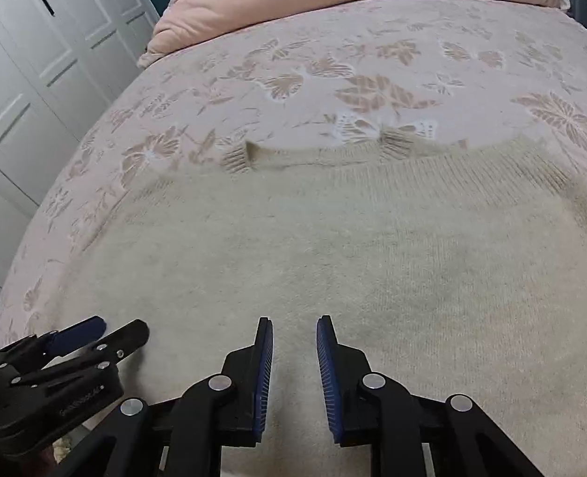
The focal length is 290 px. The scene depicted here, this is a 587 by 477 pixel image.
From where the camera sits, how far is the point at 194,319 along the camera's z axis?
17.8 centimetres

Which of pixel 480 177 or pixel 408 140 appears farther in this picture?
pixel 408 140

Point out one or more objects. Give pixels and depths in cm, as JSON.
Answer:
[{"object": "beige knit sweater", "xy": [360, 260], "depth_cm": 17.6}, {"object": "pink bedspread", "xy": [336, 72], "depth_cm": 38.3}]

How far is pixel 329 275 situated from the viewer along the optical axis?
17.4cm

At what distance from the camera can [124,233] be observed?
0.863 feet

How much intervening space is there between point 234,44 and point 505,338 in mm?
834

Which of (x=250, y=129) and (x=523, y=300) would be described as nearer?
(x=523, y=300)

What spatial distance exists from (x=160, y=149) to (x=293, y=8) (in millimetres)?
690

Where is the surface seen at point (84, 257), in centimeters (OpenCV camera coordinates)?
(-23.7, 1.8, 26.7)

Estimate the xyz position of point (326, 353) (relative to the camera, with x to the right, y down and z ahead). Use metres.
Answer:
(0.011, 0.040, 0.094)

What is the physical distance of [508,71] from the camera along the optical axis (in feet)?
0.996

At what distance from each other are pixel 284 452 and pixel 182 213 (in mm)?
210

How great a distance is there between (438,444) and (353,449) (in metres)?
0.072

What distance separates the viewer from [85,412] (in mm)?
93

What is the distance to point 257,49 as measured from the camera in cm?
55.8

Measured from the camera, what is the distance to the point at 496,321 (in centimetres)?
13.2

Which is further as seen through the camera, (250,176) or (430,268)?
(250,176)

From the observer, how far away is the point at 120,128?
0.535 m
